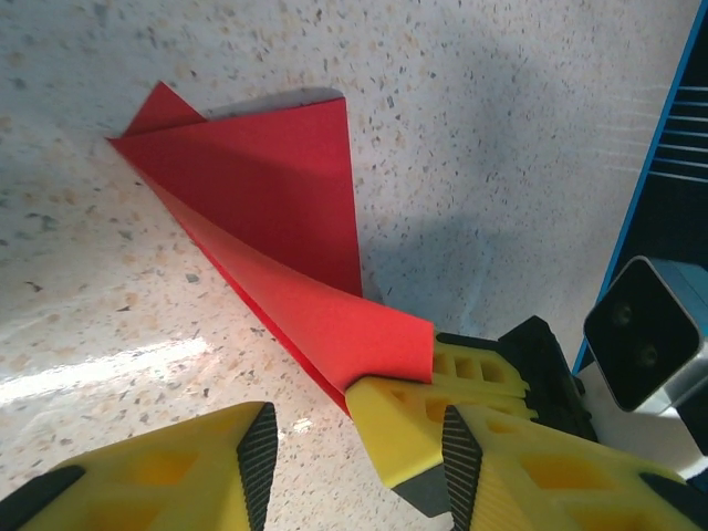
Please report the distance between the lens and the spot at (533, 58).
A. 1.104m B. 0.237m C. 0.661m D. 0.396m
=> B. 0.237m
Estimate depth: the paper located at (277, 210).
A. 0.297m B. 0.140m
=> B. 0.140m
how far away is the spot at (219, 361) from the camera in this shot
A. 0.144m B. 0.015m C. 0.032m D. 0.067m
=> A. 0.144m
